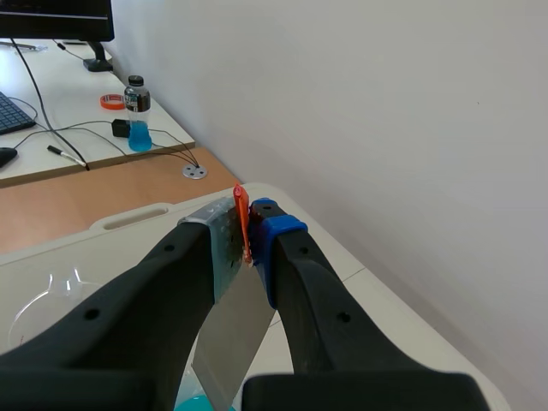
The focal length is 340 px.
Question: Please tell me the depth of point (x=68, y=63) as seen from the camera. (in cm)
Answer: 139.0 cm.

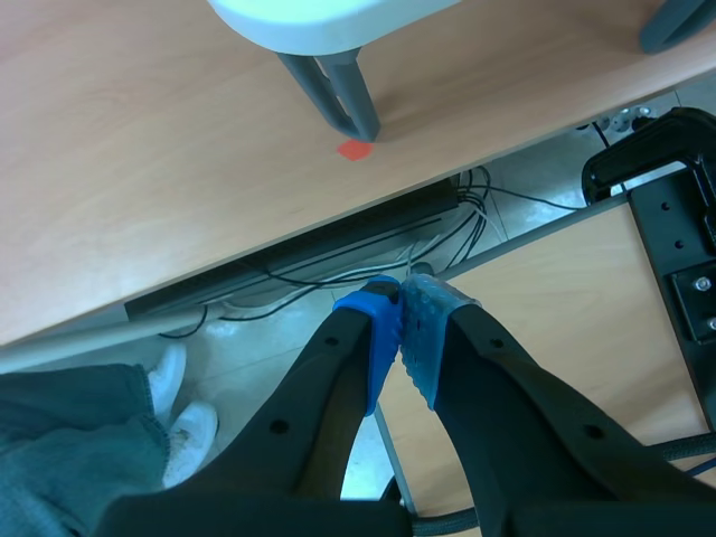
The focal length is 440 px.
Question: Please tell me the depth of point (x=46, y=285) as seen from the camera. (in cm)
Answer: 43.3 cm.

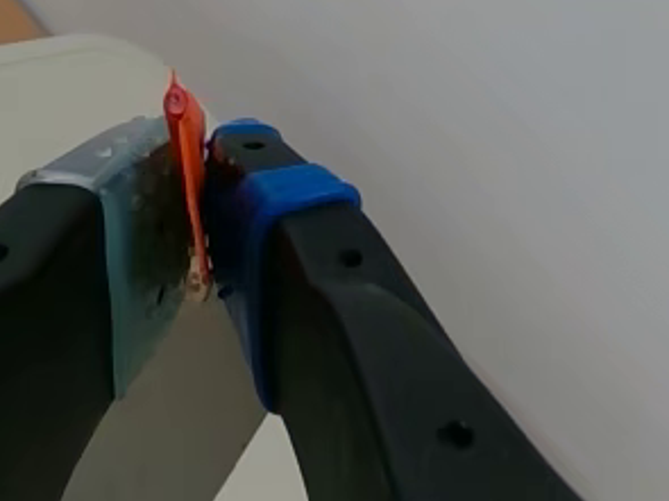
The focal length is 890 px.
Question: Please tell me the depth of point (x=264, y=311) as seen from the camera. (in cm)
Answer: 10.6 cm.

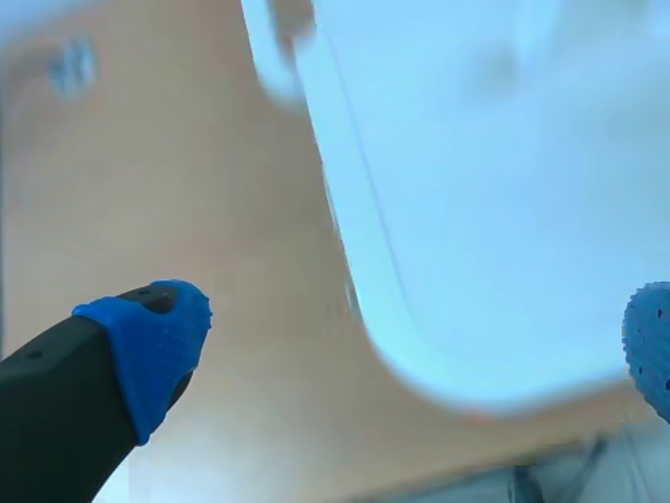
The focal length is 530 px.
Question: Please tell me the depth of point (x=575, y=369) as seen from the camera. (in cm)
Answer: 20.5 cm.

